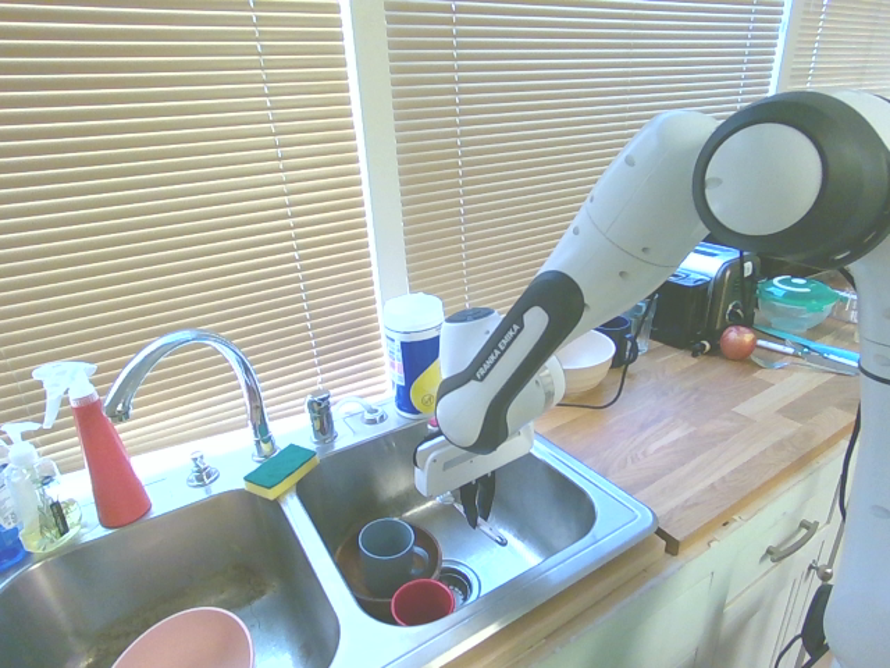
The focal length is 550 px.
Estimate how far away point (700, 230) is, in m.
0.476
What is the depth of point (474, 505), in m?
0.836
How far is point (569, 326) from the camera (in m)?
0.527
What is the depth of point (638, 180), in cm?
46.6
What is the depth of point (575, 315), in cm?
52.0
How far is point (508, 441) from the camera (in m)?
0.829
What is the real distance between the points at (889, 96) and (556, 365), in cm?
39.9
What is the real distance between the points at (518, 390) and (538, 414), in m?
0.108
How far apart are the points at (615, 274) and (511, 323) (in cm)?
11.1
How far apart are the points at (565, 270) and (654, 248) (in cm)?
8.1
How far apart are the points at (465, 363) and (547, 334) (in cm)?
20.6
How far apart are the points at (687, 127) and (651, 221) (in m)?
0.078
